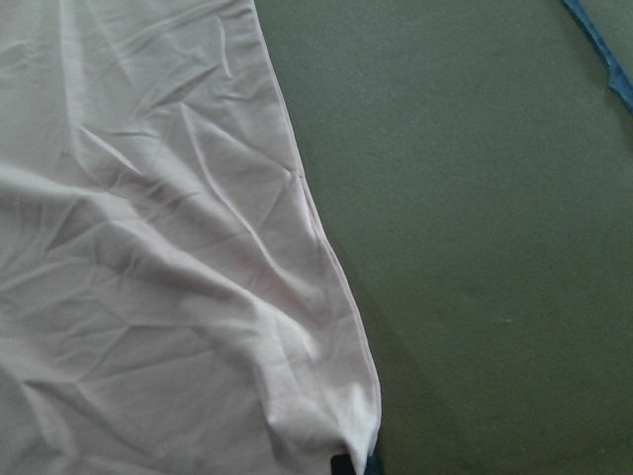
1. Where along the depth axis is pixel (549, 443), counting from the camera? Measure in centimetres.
16.5 centimetres.
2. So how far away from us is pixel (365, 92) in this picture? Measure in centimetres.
22.6 centimetres.
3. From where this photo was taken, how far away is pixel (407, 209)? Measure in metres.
0.202 metres.
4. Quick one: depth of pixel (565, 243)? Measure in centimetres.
18.8 centimetres.
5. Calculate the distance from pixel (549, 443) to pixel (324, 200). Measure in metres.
0.130 metres.
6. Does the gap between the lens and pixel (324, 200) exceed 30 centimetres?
No.
